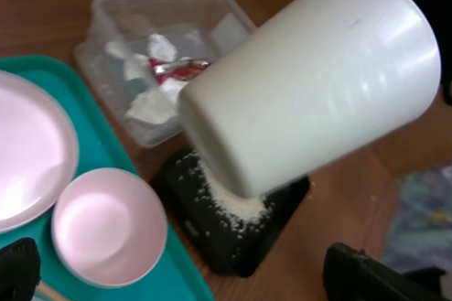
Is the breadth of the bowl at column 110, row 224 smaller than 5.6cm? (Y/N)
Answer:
N.
